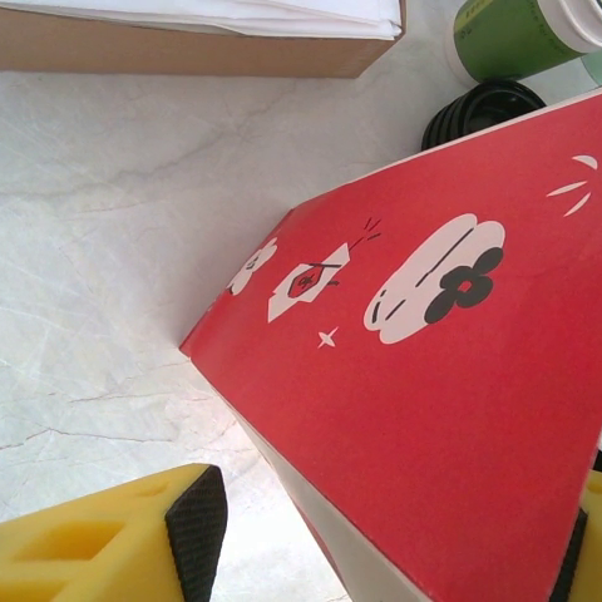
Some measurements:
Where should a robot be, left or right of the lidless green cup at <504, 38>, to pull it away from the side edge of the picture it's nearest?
left
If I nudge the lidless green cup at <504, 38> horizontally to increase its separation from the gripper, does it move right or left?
right
